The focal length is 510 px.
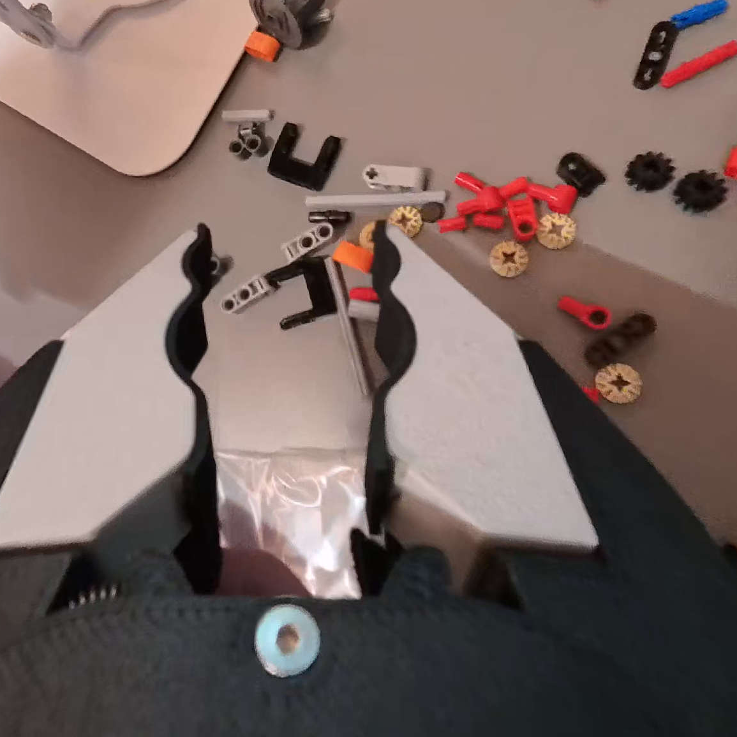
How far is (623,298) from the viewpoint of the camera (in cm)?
18.5

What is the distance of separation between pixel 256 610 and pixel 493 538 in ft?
0.097

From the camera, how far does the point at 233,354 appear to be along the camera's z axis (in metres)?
0.212

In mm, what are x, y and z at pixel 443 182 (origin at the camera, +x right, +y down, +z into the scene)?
(28, -73, 195)

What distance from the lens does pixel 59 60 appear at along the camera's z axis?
0.226 m

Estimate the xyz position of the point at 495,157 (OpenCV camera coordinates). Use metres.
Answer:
(0.047, -0.081, 0.192)

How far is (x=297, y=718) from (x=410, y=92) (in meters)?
0.206

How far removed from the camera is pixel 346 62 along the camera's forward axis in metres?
0.201

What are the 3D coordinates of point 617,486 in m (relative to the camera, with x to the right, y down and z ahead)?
(0.031, 0.014, 0.077)

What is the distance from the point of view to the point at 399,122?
19.8 centimetres

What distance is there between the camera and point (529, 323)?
7.52 inches

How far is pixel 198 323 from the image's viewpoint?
10.2 centimetres

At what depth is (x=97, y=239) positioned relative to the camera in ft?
0.738

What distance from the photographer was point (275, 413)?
0.685 ft
